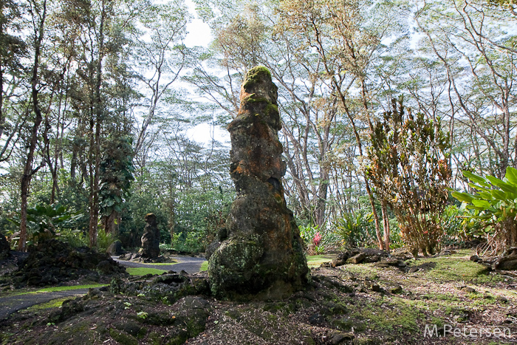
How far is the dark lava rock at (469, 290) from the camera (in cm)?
324.7
